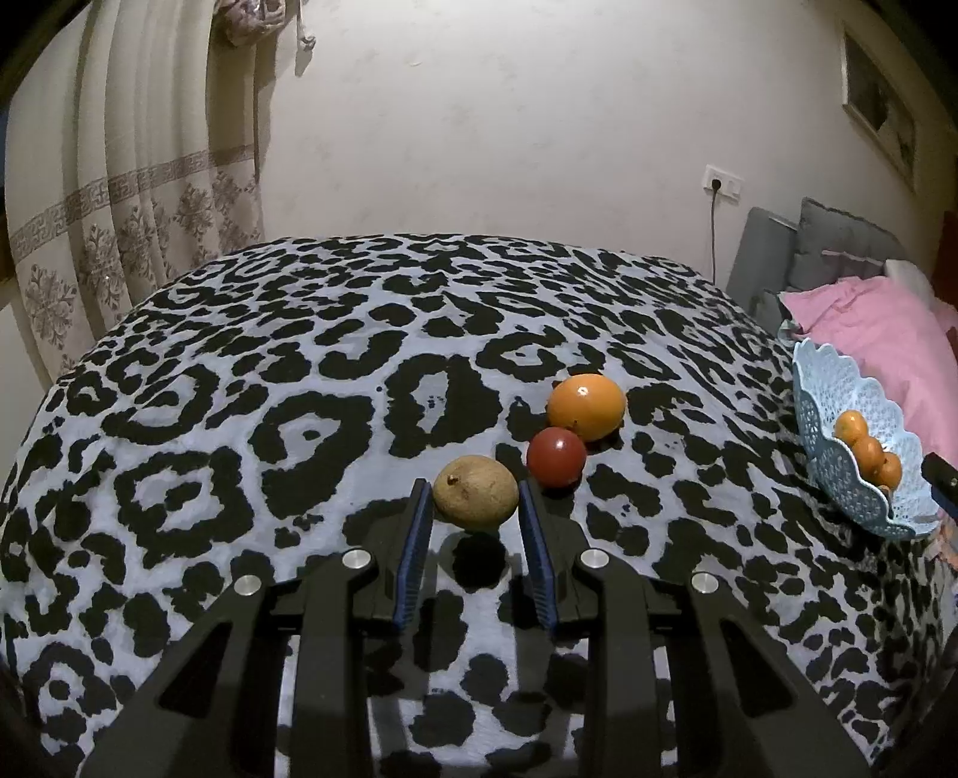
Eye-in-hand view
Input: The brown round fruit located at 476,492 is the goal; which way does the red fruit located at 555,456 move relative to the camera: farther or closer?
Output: Closer
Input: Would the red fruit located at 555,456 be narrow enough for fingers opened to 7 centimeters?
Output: Yes
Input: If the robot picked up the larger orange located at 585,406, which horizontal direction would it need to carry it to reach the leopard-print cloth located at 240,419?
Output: Left
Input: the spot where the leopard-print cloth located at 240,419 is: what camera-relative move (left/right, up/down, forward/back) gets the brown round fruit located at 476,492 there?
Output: 13.6 centimeters to the left, then 1.6 centimeters up, then 6.8 centimeters forward
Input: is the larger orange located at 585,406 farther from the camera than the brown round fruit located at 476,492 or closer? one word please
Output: Farther
